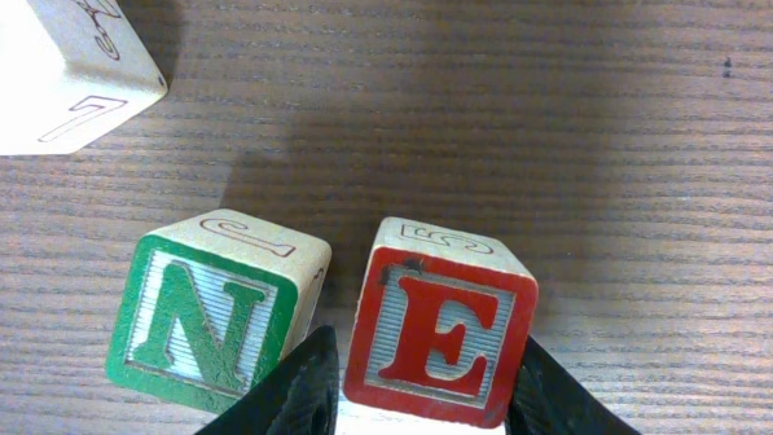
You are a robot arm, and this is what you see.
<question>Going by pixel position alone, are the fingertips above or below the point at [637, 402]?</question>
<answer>above</answer>
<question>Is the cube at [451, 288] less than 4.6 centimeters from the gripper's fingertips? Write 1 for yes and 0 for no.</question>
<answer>1</answer>
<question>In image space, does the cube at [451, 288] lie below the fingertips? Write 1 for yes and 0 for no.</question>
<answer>0</answer>
